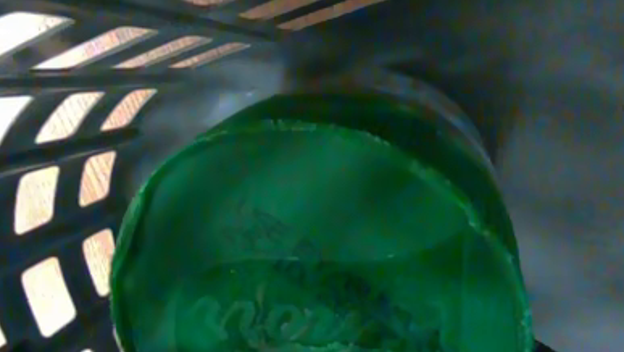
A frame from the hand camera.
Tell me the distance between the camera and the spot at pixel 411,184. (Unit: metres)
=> 0.077 m.
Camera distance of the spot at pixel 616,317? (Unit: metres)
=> 0.152 m.
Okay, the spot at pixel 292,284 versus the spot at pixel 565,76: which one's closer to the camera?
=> The spot at pixel 292,284.
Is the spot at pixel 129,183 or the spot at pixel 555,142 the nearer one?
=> The spot at pixel 555,142.
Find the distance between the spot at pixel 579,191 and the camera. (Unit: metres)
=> 0.146 m.
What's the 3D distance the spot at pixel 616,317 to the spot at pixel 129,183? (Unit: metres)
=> 0.155 m.
